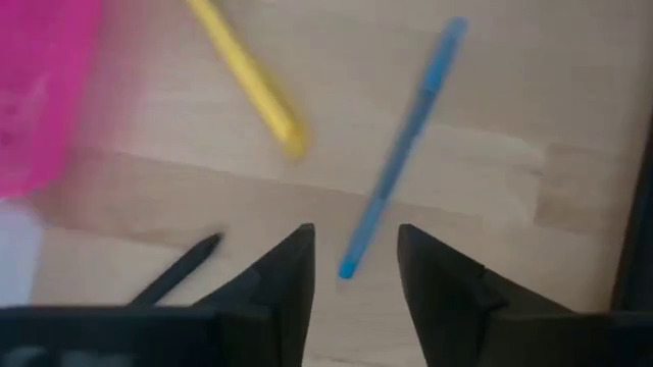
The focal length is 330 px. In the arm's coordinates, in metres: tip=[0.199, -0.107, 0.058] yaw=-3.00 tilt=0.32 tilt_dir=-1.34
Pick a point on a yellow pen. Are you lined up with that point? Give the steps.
Yellow pen: pixel (250, 75)
Where the gripper would land: (350, 208)
Gap right in the image: about -0.052 m
Gap up in the image: about 0.071 m
Image right, in the arm's axes = (cos(yaw), sin(yaw)) = (cos(-3.00), sin(-3.00)) = (-0.990, -0.141)
Image up, in the arm's axes = (-sin(yaw), cos(yaw)) = (0.141, -0.990)
Move = gap right * image right + gap up * image up = -0.052 * (-0.990, -0.141) + 0.071 * (0.141, -0.990) = (0.061, -0.063) m
Goal = tip + move = (0.199, -0.107) + (0.061, -0.063) = (0.260, -0.170) m
Length of the move = sqrt(0.061^2 + (-0.063)^2) = 0.088 m
Lined up (within 0.02 m)? 0.088 >= 0.02, so no
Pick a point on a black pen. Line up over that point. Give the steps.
Black pen: pixel (180, 270)
Where the gripper would land: (350, 208)
Gap right in the image: about -0.094 m
Gap up in the image: about -0.035 m
Image right, in the arm's axes = (cos(yaw), sin(yaw)) = (cos(-3.00), sin(-3.00)) = (-0.990, -0.141)
Image up, in the arm's axes = (-sin(yaw), cos(yaw)) = (0.141, -0.990)
Move = gap right * image right + gap up * image up = -0.094 * (-0.990, -0.141) + (-0.035) * (0.141, -0.990) = (0.088, 0.048) m
Goal = tip + move = (0.199, -0.107) + (0.088, 0.048) = (0.287, -0.059) m
Length of the move = sqrt(0.088^2 + 0.048^2) = 0.100 m
Already lined up (within 0.02 m)? 0.100 >= 0.02, so no
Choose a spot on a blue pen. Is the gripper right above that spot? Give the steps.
Blue pen: pixel (387, 184)
Where the gripper would land: (350, 208)
Gap right in the image: about 0.020 m
Gap up in the image: about 0.013 m
Image right, in the arm's axes = (cos(yaw), sin(yaw)) = (cos(-3.00), sin(-3.00)) = (-0.990, -0.141)
Image up, in the arm's axes = (-sin(yaw), cos(yaw)) = (0.141, -0.990)
Move = gap right * image right + gap up * image up = 0.020 * (-0.990, -0.141) + 0.013 * (0.141, -0.990) = (-0.018, -0.016) m
Goal = tip + move = (0.199, -0.107) + (-0.018, -0.016) = (0.181, -0.123) m
Length of the move = sqrt((-0.018)^2 + (-0.016)^2) = 0.024 m
Lined up (within 0.02 m)? 0.024 >= 0.02, so no
